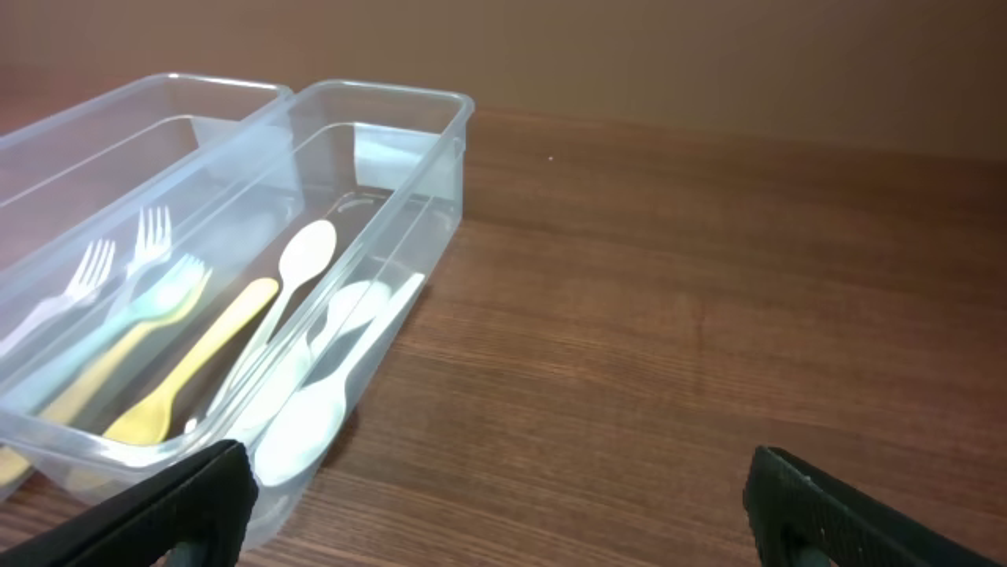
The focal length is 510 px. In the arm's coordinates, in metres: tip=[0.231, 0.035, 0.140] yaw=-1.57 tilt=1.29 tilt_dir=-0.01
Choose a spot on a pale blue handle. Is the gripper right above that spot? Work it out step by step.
Pale blue handle: pixel (29, 394)
Where the gripper would land: below the image
Gap right in the image: about -0.249 m
Gap up in the image: about 0.115 m
Image right, in the arm's axes = (cos(yaw), sin(yaw)) = (cos(-1.57), sin(-1.57)) = (0.001, -1.000)
Image up, in the arm's axes = (-sin(yaw), cos(yaw)) = (1.000, 0.001)
Move = gap right * image right + gap up * image up = -0.249 * (0.001, -1.000) + 0.115 * (1.000, 0.001) = (0.115, 0.249) m
Target = tip + move = (0.231, 0.035) + (0.115, 0.249) = (0.346, 0.284) m
Length of the move = sqrt(0.115^2 + 0.249^2) = 0.274 m
Lined up (within 0.02 m)? 0.274 >= 0.02, so no
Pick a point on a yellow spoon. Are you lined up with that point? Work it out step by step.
Yellow spoon: pixel (142, 424)
Where the gripper would land: below the image
Gap right in the image: about -0.182 m
Gap up in the image: about 0.100 m
Image right, in the arm's axes = (cos(yaw), sin(yaw)) = (cos(-1.57), sin(-1.57)) = (0.001, -1.000)
Image up, in the arm's axes = (-sin(yaw), cos(yaw)) = (1.000, 0.001)
Move = gap right * image right + gap up * image up = -0.182 * (0.001, -1.000) + 0.100 * (1.000, 0.001) = (0.100, 0.182) m
Target = tip + move = (0.231, 0.035) + (0.100, 0.182) = (0.331, 0.217) m
Length of the move = sqrt(0.100^2 + 0.182^2) = 0.208 m
Lined up (within 0.02 m)? 0.208 >= 0.02, so no
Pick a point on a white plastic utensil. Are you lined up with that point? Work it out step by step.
White plastic utensil: pixel (309, 251)
Where the gripper would land: below the image
Gap right in the image: about -0.137 m
Gap up in the image: about 0.247 m
Image right, in the arm's axes = (cos(yaw), sin(yaw)) = (cos(-1.57), sin(-1.57)) = (0.001, -1.000)
Image up, in the arm's axes = (-sin(yaw), cos(yaw)) = (1.000, 0.001)
Move = gap right * image right + gap up * image up = -0.137 * (0.001, -1.000) + 0.247 * (1.000, 0.001) = (0.247, 0.137) m
Target = tip + move = (0.231, 0.035) + (0.247, 0.137) = (0.478, 0.172) m
Length of the move = sqrt(0.247^2 + 0.137^2) = 0.282 m
Lined up (within 0.02 m)? 0.282 >= 0.02, so no
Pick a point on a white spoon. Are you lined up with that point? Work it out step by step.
White spoon: pixel (302, 430)
Where the gripper would land: below the image
Gap right in the image: about -0.097 m
Gap up in the image: about 0.098 m
Image right, in the arm's axes = (cos(yaw), sin(yaw)) = (cos(-1.57), sin(-1.57)) = (0.001, -1.000)
Image up, in the arm's axes = (-sin(yaw), cos(yaw)) = (1.000, 0.001)
Move = gap right * image right + gap up * image up = -0.097 * (0.001, -1.000) + 0.098 * (1.000, 0.001) = (0.098, 0.097) m
Target = tip + move = (0.231, 0.035) + (0.098, 0.097) = (0.329, 0.132) m
Length of the move = sqrt(0.098^2 + 0.097^2) = 0.138 m
Lined up (within 0.02 m)? 0.138 >= 0.02, so no
